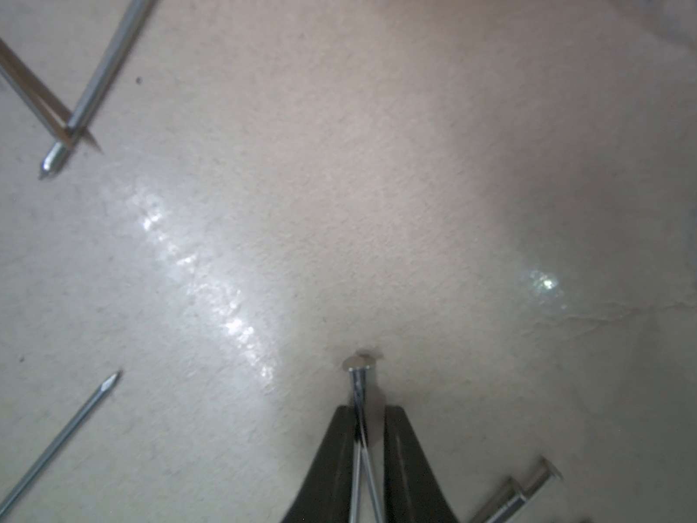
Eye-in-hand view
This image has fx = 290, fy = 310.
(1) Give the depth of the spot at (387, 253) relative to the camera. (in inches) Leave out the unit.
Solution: 3.7
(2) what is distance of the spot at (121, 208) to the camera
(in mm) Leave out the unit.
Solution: 95
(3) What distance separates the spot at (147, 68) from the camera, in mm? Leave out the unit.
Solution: 90
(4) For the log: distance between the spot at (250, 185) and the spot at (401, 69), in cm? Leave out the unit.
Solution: 5.7
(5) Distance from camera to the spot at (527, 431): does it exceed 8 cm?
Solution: Yes
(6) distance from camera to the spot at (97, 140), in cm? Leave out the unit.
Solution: 9.3
